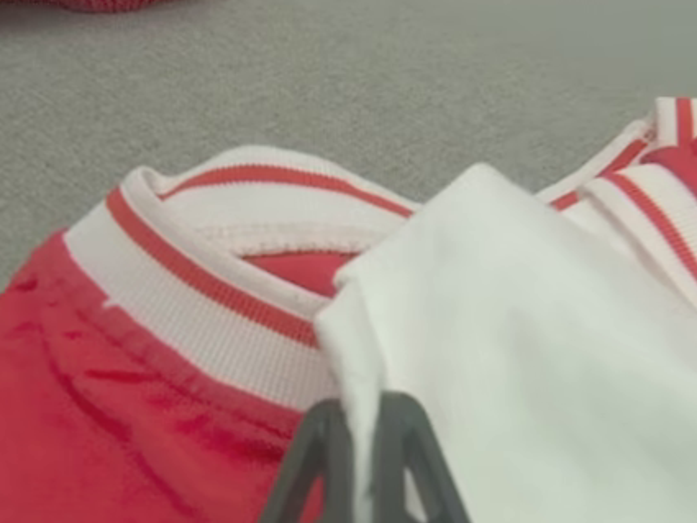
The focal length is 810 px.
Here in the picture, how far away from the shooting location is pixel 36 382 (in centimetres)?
12.5

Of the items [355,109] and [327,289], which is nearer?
[327,289]

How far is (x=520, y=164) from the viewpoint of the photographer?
20.5 cm

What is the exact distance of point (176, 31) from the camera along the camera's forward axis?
0.849 ft

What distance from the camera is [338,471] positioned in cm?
8.5

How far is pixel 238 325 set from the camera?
124mm

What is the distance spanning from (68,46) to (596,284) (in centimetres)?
18.1

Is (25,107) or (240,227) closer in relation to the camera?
(240,227)

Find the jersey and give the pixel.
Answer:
(689, 427)

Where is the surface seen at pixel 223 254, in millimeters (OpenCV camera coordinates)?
(-19, -1, 128)

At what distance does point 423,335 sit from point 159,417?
0.134 ft

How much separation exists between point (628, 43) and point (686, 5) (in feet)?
0.158

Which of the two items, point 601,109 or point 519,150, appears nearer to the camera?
point 519,150

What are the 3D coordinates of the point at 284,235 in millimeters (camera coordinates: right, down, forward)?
(-11, -4, 135)

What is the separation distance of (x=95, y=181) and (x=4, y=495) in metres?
0.088

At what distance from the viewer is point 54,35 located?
246 millimetres

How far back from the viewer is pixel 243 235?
13.5 cm

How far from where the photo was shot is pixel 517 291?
0.379ft
